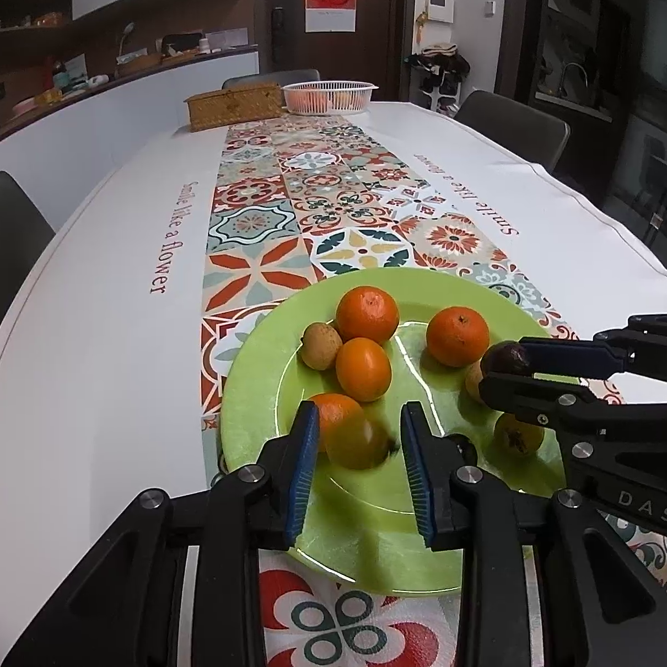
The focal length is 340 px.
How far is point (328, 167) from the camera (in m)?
0.48
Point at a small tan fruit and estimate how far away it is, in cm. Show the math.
Pixel: (320, 345)
Edge pixels: (311, 368), (329, 324)
Apparent size = √((329 - 311)² + (368 - 324)²) = 48 px
True size ≈ 2.9 cm
Depth = focal length · true size / apparent size = 340 · 2.9 / 48 = 20.5 cm
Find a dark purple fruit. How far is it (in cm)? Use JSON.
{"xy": [505, 357], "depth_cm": 15.1}
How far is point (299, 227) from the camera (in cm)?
34.5
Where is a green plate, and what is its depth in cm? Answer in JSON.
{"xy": [253, 385], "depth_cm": 18.9}
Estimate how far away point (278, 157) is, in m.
0.52
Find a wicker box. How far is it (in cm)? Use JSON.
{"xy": [234, 107], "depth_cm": 72.0}
